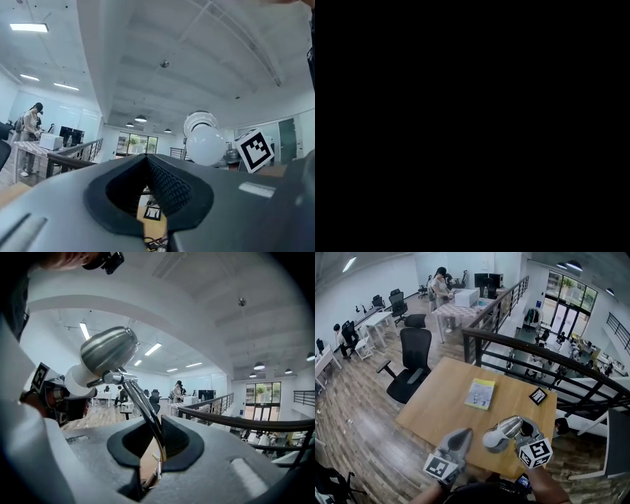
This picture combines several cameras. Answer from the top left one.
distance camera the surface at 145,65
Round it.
Approximately 308 cm.
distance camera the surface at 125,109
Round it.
Approximately 612 cm.
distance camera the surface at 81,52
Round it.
Approximately 233 cm.
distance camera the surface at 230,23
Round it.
Approximately 126 cm.
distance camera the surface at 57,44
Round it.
Approximately 182 cm.
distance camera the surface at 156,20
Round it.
Approximately 154 cm.
